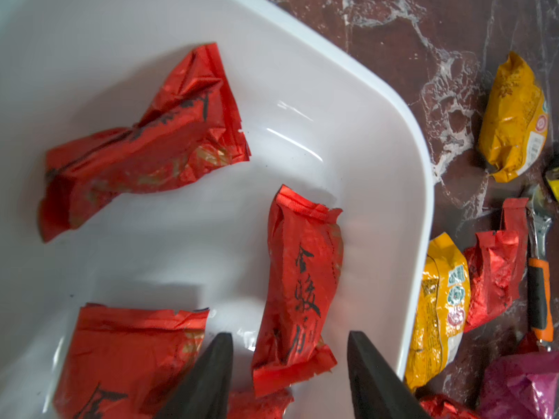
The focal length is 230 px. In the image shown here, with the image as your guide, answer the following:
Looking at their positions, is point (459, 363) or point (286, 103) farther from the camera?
point (459, 363)

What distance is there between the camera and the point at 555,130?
290 millimetres

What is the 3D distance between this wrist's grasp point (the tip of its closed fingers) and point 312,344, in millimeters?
26

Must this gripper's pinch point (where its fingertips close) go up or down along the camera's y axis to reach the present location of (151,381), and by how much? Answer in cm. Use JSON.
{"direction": "down", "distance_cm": 2.0}

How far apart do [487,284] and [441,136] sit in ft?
0.413

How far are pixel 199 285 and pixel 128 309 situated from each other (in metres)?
0.035

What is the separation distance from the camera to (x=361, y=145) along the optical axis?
0.423 feet

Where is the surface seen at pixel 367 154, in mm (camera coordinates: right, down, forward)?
(50, -29, 130)

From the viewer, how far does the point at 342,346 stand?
0.447ft

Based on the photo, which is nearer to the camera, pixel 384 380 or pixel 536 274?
pixel 384 380

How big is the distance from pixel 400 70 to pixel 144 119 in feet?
0.638

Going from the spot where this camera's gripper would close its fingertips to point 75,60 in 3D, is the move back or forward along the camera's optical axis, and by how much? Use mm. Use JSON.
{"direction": "back", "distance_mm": 21}

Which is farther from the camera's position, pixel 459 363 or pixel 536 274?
pixel 536 274

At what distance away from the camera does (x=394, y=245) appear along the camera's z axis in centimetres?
12.1

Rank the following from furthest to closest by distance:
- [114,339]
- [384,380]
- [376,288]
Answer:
[376,288]
[114,339]
[384,380]

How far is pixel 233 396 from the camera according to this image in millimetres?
119

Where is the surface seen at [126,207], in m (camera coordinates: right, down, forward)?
(-0.075, -0.001, 0.120)

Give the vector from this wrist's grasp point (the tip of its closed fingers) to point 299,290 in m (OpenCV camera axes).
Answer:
(0.006, -0.014, 0.018)

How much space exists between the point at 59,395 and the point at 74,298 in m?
0.036

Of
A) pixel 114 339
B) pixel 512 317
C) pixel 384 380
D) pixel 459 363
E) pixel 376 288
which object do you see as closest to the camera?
pixel 384 380

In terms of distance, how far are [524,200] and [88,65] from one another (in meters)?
0.375

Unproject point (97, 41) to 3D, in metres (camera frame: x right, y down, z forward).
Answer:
(-0.056, -0.049, 0.075)

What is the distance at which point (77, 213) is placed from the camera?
0.286 feet

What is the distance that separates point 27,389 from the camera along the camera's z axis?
0.109 metres

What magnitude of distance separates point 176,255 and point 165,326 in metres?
0.033

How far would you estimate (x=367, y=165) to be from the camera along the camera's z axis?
0.441 ft

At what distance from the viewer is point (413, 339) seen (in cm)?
15.9
